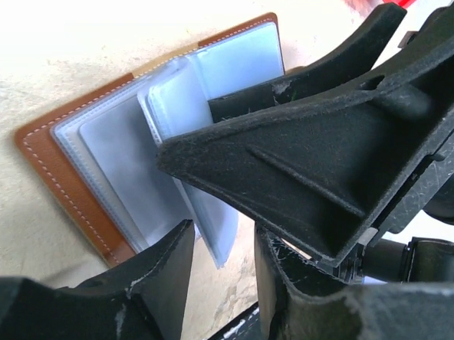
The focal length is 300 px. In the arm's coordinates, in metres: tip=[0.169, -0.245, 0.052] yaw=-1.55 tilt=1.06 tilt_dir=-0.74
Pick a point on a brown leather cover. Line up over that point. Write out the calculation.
Brown leather cover: at (34, 138)
Going straight down, the gripper lands at: (223, 225)
Gap right in the image: about -0.067 m
Gap up in the image: about 0.043 m
Image right, in the arm's axes = (cos(yaw), sin(yaw)) = (cos(-1.55), sin(-1.55)) = (0.021, -1.000)
Image up, in the arm's axes = (-sin(yaw), cos(yaw)) = (1.000, 0.021)
Move = gap right * image right + gap up * image up = -0.067 * (0.021, -1.000) + 0.043 * (1.000, 0.021) = (0.042, 0.068) m
Target = tip + move = (0.169, -0.245) + (0.042, 0.068) = (0.211, -0.177) m
Distance to move = sqrt(0.042^2 + 0.068^2) = 0.080 m
Already lined up (within 0.02 m)? 0.080 >= 0.02, so no
